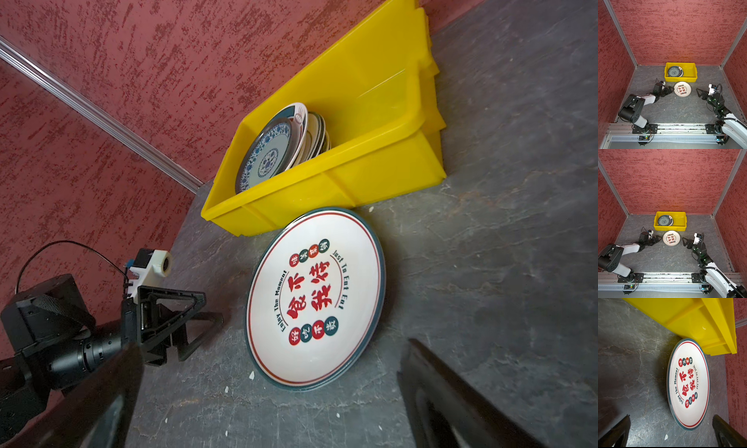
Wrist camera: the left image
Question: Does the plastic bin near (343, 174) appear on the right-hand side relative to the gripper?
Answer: yes

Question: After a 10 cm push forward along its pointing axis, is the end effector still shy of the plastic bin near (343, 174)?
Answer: yes

